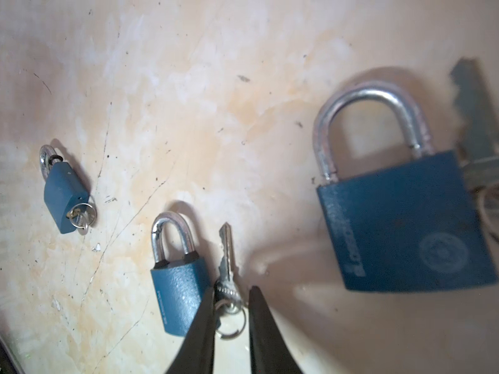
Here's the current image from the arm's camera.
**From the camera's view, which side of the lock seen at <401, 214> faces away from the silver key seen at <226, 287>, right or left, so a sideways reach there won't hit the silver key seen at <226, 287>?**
right

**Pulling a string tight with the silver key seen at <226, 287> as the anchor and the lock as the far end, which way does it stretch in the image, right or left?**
right

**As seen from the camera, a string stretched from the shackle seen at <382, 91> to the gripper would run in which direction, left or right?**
left

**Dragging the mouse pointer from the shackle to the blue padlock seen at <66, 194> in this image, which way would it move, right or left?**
left

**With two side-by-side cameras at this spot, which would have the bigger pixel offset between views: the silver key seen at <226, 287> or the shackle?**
the shackle

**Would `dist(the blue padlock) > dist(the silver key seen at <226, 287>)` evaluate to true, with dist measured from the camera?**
yes

